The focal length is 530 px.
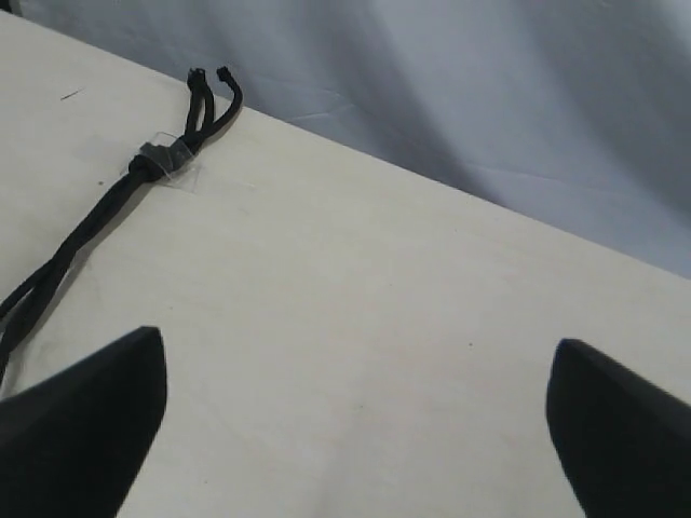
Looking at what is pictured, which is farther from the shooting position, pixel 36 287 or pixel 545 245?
pixel 545 245

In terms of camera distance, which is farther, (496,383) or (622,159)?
(622,159)

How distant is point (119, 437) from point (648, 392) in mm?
95

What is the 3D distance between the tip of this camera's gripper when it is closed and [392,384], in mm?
230

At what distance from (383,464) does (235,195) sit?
0.226 m

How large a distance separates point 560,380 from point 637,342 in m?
0.339

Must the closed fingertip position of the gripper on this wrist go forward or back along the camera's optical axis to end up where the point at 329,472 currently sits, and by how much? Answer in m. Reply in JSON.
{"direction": "forward", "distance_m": 0.178}

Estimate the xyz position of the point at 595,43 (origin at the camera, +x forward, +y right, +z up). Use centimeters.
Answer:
(63.2, 29.5, 22.8)

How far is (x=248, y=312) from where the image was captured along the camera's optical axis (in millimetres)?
354

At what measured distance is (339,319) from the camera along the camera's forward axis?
0.364m

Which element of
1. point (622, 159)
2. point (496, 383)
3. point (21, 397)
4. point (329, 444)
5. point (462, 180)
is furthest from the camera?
point (462, 180)

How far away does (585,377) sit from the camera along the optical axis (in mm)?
104

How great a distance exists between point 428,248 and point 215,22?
55.5cm

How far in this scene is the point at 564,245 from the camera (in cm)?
45.5

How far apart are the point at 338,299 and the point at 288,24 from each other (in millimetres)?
517

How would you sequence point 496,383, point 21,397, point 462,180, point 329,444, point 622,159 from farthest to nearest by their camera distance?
1. point 462,180
2. point 622,159
3. point 496,383
4. point 329,444
5. point 21,397

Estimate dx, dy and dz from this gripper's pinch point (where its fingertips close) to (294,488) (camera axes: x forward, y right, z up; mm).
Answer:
(169, -29, -102)

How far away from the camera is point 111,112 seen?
0.454m

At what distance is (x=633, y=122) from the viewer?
2.214 feet

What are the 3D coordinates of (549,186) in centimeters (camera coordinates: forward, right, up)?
(77.0, 29.4, 7.3)

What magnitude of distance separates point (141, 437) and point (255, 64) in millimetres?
774

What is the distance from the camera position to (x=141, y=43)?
0.857 metres

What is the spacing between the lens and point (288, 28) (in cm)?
75.7

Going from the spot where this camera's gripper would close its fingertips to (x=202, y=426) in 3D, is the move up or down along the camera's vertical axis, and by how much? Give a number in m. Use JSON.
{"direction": "down", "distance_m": 0.073}

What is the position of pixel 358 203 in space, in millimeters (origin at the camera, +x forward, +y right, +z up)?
(440, 12, 28)

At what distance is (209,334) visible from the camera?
33.8 cm
